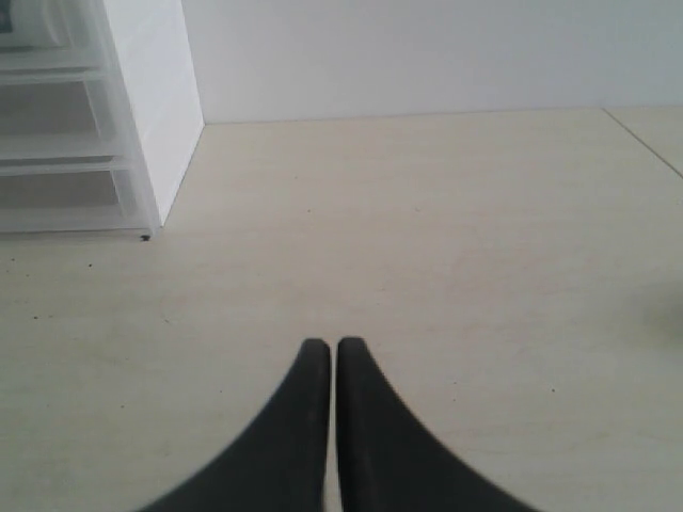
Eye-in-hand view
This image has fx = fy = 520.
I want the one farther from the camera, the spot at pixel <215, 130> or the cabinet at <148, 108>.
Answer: the spot at pixel <215, 130>
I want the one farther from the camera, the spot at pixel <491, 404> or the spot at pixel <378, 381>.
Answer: the spot at pixel <491, 404>
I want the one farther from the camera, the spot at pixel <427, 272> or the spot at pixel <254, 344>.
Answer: the spot at pixel <427, 272>
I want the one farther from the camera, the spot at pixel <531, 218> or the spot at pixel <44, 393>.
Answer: the spot at pixel <531, 218>
